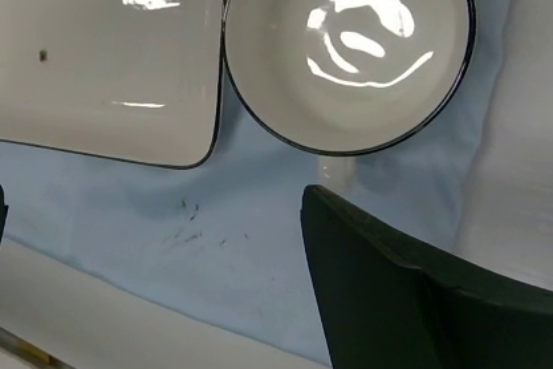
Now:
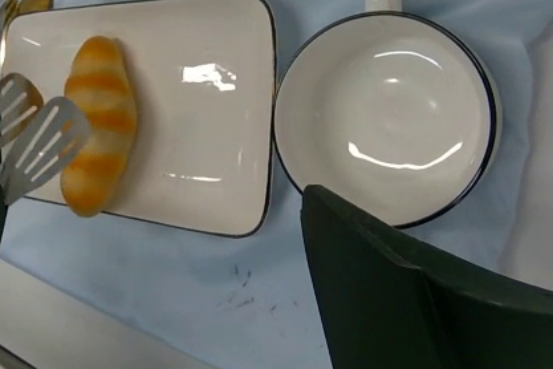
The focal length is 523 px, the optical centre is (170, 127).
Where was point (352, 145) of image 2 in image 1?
[310, 61]
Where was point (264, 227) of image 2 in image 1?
[213, 156]
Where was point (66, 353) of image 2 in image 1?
[4, 296]
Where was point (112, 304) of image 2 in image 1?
[50, 243]
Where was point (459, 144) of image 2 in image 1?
[428, 55]
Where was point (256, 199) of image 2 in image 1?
[205, 127]
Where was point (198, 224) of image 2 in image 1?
[141, 155]
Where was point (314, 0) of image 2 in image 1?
out of view
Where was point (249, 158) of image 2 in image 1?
[197, 80]
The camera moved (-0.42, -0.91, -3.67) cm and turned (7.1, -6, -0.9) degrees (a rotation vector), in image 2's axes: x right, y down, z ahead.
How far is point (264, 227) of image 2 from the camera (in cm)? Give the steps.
Same point in image 1: (213, 156)
Lens distortion: small
With the camera's turn undone = (213, 156) rotated by (-7.1, 6, 0.9) degrees = (269, 224)
Parallax in x = 269 − 264 = 5 px, too small to triangulate
Depth ≈ 33.5 cm
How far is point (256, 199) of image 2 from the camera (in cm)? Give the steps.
Same point in image 1: (205, 127)
Lens distortion: small
With the camera's turn undone = (205, 127) rotated by (-7.1, 6, 0.9) degrees = (261, 194)
Parallax in x = 261 − 256 = 5 px, too small to triangulate
Depth ≈ 31.7 cm
